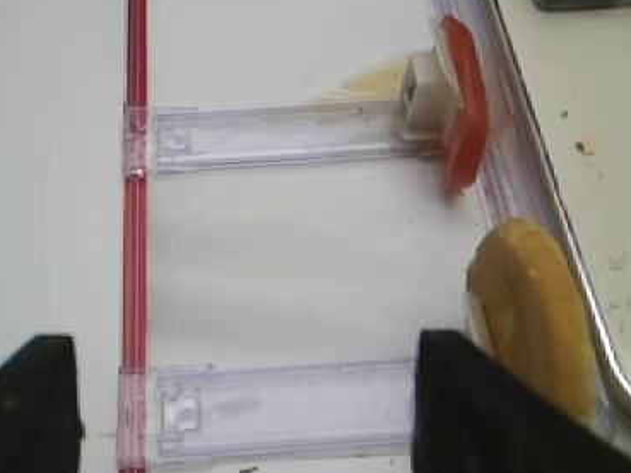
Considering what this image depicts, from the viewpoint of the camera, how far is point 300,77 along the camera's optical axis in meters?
0.424

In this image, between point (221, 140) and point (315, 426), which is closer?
point (315, 426)

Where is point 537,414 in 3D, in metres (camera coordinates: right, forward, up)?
(0.024, 0.095, -0.019)

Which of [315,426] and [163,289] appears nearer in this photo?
[315,426]

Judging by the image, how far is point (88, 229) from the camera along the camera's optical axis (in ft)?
1.222

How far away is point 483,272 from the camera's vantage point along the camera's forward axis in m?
0.306

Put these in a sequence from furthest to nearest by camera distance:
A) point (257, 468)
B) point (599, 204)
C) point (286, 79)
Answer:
1. point (286, 79)
2. point (599, 204)
3. point (257, 468)

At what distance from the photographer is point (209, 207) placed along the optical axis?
0.382 meters

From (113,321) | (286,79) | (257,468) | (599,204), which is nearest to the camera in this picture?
(257,468)

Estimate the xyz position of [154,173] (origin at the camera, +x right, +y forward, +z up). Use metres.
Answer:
(-0.076, 0.390, 0.030)

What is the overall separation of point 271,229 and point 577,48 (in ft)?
0.622

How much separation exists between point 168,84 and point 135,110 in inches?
0.89

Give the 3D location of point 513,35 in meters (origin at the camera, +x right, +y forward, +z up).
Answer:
(0.103, 0.445, 0.105)

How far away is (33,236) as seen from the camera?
1.213 feet

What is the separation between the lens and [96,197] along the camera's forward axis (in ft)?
1.252

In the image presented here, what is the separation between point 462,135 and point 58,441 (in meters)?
0.274

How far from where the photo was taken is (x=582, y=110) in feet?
1.375

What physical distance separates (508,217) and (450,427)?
29.2 centimetres

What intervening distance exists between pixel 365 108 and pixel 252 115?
56 millimetres

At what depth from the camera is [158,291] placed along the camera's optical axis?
35.9 centimetres

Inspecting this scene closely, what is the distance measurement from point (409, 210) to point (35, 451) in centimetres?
30.1

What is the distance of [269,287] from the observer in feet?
1.189

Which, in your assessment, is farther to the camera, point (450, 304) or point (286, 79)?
point (286, 79)
